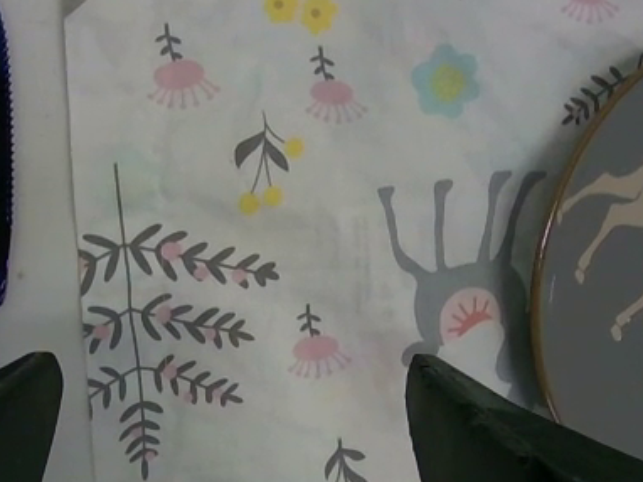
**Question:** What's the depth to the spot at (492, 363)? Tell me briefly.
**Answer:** Looks like 26.9 cm.

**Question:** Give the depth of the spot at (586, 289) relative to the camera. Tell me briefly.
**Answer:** Around 27.5 cm.

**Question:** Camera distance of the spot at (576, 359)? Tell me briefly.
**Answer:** Estimated at 27.3 cm.

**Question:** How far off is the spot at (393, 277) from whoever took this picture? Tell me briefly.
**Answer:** 26.0 cm or so.

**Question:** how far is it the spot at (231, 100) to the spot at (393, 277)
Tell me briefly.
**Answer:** I'd say 9.1 cm.

